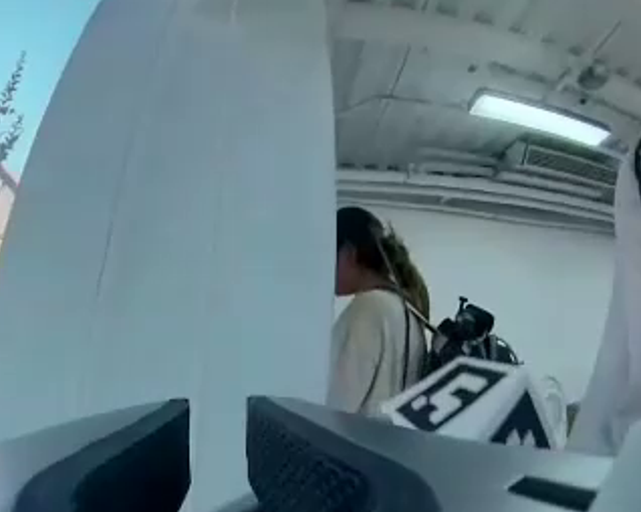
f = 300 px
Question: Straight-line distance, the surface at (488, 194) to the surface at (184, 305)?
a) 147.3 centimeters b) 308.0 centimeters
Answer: b)

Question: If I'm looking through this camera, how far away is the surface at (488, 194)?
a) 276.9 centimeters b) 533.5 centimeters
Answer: a)

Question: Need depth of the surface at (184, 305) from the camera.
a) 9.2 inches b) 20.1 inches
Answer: a)

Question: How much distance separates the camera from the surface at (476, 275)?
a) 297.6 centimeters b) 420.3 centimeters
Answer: a)

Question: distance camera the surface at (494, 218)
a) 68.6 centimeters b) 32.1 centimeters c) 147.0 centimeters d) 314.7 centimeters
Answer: d)

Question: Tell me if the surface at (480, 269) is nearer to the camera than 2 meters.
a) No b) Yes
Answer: a)

